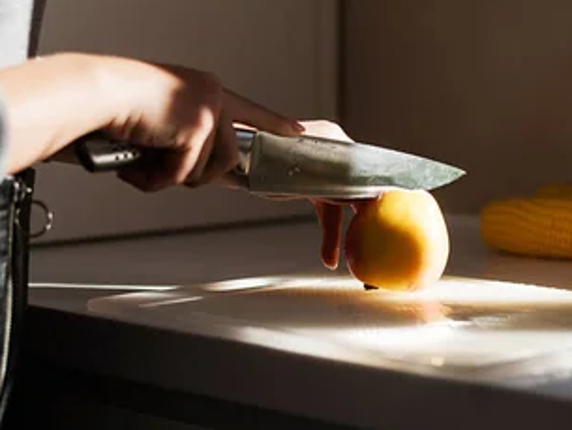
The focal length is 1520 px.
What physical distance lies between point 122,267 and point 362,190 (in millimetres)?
360

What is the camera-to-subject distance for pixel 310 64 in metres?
1.82

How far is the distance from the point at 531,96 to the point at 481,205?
0.14 metres

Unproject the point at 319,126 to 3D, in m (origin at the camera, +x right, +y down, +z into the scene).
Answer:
(0.02, -0.06, 1.11)

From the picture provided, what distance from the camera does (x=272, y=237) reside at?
1.64 meters

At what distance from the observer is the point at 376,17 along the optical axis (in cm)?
182

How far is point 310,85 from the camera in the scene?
1.82m

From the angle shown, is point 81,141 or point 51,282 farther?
point 51,282

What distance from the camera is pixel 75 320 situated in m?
1.06

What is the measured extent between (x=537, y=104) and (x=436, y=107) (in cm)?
14

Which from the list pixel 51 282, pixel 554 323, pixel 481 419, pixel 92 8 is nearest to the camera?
pixel 481 419

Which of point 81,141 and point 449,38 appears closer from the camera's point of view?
point 81,141

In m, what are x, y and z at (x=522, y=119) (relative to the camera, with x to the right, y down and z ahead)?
(0.26, -0.10, 1.67)

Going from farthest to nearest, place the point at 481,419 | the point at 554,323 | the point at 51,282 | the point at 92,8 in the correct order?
the point at 92,8
the point at 51,282
the point at 554,323
the point at 481,419

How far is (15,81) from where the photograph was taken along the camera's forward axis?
83cm

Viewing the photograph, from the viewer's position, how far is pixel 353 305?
1.07m

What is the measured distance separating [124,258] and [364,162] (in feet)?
1.46

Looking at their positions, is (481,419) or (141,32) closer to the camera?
(481,419)

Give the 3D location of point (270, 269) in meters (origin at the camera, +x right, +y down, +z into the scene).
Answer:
(-0.01, 0.05, 1.34)

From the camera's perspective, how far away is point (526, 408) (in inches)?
31.3

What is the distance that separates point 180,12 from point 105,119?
80cm

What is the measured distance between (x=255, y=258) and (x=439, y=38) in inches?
17.5

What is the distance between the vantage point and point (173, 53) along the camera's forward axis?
65.2 inches
